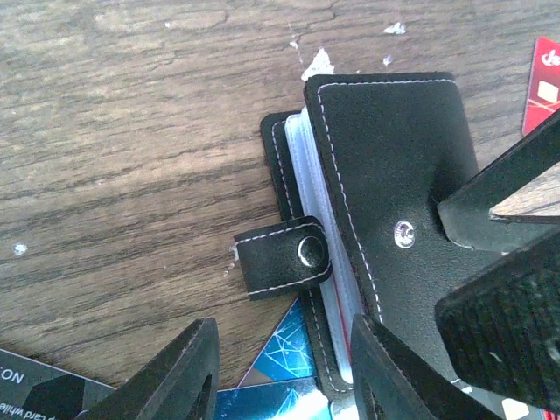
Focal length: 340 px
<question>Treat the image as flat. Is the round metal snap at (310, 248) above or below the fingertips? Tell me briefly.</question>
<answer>In the image, the round metal snap at (310, 248) is above the fingertips.</answer>
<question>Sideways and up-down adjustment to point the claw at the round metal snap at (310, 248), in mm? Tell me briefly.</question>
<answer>8 mm to the right and 17 mm up.</answer>
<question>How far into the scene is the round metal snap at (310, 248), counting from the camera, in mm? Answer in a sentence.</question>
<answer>The depth is 106 mm.</answer>
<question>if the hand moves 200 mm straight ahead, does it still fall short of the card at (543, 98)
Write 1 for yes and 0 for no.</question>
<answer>0</answer>
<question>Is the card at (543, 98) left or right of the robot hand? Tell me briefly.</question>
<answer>right</answer>
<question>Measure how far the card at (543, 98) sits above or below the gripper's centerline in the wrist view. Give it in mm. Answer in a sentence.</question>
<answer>You need 53 mm up.</answer>
